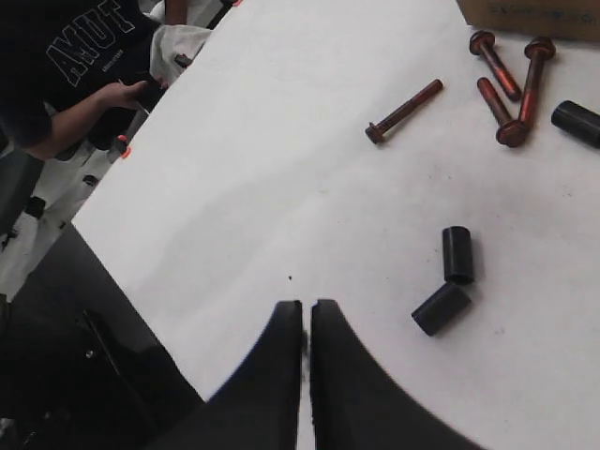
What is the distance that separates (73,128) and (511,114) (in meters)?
0.99

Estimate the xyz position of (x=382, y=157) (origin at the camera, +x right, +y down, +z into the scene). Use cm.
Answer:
(6.5, -3.9, 38.5)

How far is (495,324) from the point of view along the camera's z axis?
26.8cm

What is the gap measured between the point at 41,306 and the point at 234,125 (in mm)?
347

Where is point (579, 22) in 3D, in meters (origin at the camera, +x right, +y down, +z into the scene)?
(0.181, -0.120, 0.304)

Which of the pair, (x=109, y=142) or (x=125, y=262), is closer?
(x=125, y=262)

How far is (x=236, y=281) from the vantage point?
0.41 m

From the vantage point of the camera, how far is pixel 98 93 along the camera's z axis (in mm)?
1020

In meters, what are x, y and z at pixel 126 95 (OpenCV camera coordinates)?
(-0.382, -0.233, 0.988)

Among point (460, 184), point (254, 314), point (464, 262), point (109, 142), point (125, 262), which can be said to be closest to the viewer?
point (464, 262)

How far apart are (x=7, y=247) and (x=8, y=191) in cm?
87.7

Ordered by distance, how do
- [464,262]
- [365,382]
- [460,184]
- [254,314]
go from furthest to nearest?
[254,314]
[460,184]
[464,262]
[365,382]

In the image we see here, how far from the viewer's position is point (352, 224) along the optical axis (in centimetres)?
36.8

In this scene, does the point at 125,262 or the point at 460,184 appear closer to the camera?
the point at 460,184

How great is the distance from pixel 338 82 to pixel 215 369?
29.6cm

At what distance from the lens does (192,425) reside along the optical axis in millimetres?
65

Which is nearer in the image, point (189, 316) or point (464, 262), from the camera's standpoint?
point (464, 262)

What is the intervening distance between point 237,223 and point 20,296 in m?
0.41

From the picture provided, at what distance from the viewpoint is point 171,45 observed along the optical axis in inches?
44.87

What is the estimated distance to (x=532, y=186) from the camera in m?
0.30

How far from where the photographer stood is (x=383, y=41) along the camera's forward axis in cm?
46.1

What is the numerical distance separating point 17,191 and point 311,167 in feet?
7.24

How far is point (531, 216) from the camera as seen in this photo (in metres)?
0.29
